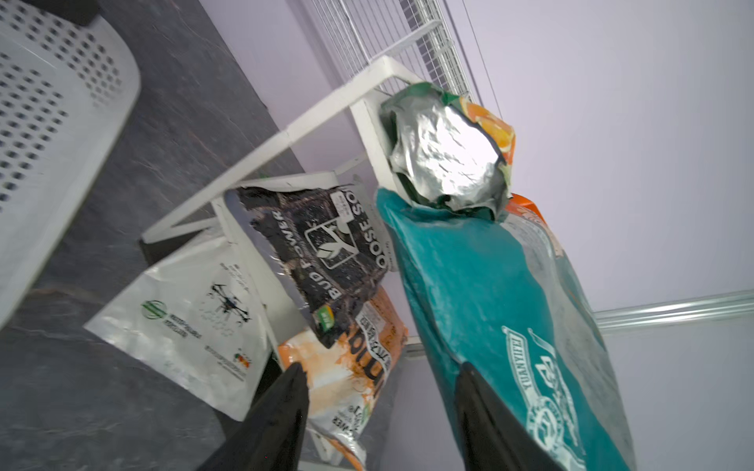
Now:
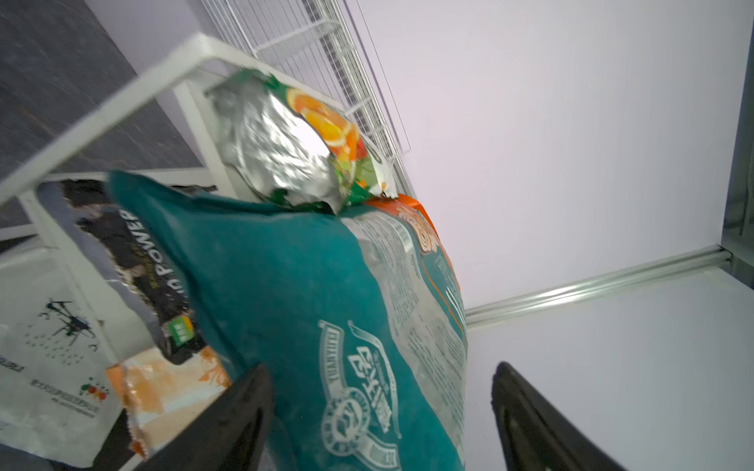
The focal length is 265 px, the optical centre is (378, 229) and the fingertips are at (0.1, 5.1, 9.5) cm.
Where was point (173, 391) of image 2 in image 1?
[319, 370]
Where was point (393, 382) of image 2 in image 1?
[568, 394]
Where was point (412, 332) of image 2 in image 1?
[568, 343]
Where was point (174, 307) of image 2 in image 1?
[320, 298]
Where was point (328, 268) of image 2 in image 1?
[504, 275]
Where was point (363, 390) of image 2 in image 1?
[554, 400]
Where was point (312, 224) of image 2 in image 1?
[485, 230]
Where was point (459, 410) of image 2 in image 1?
[628, 434]
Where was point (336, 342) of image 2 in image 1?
[521, 349]
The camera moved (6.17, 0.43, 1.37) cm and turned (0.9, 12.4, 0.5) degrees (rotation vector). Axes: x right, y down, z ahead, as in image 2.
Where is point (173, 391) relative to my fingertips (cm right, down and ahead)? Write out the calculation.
Same point in image 1: (319, 370)
Lens distortion: small
With the camera's turn undone = (319, 370) rotated by (-0.9, -12.4, -0.5) degrees = (255, 387)
Shift in x = 255 − 173 = 82 px
Pixels from centre = 255 − 378 = -123 px
Depth = (focal length × move right − pixels from centre × move ahead) ÷ shift = (265 × 6.17 − (-123) × 1.37) ÷ 82 = (1635.05 − (-168.51)) ÷ 82 = 1803.56 ÷ 82 = 22.0 cm
Right of the camera ≈ -17.1 cm
Down from the camera ≈ 12.6 cm
Offset = (right, down, depth) − fingertips = (-17.1, 12.6, 22.0) − (0.1, 5.1, 9.5) = (-17.2, 7.5, 12.5) cm
Would the fingertips close on that exact spot? no
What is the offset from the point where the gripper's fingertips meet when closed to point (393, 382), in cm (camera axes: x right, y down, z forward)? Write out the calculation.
Same point in image 1: (568, 394)
Lens distortion: small
With the camera's turn undone = (568, 394) rotated by (-0.9, -12.4, -0.5) degrees = (494, 379)
Shift in x = 494 − 393 = 101 px
Pixels from centre = 494 − 378 = 116 px
Depth = (focal length × move right − pixels from centre × move ahead) ÷ shift = (265 × 6.17 − 116 × 1.37) ÷ 101 = (1635.05 − 158.92) ÷ 101 = 1476.13 ÷ 101 = 14.6 cm
Right of the camera ≈ 0.8 cm
Down from the camera ≈ 7.9 cm
Offset = (right, down, depth) − fingertips = (0.8, 7.9, 14.6) − (0.1, 5.1, 9.5) = (0.7, 2.8, 5.1) cm
Would the fingertips close on that exact spot? no
